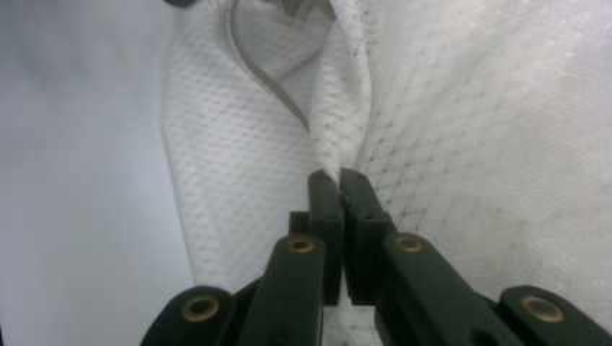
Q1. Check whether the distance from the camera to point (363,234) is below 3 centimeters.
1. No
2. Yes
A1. 1

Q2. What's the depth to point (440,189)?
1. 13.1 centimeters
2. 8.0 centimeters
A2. 1

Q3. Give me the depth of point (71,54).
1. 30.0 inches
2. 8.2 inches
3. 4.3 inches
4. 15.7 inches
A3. 2

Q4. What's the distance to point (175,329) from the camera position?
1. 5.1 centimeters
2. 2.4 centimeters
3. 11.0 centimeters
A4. 1

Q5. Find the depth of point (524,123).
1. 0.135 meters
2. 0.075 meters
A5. 1

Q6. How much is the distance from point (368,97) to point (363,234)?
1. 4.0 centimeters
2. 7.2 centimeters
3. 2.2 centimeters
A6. 2

